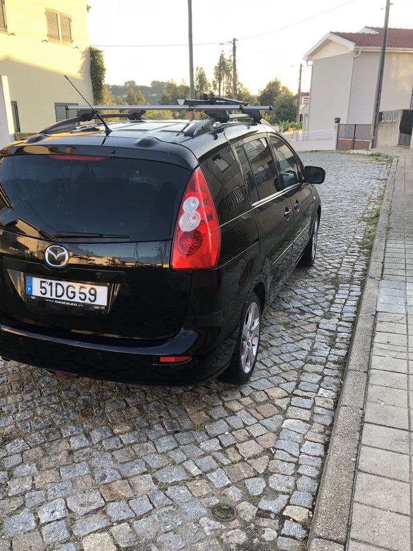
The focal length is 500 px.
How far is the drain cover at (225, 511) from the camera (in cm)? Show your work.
Opposite edges: (211, 512), (236, 512)
Actual size ≈ 12.0 cm
Apparent size = 236 - 211 = 25 px
Distance = focal length · actual size / apparent size = 500 · 12.0 / 25 = 240.0 cm
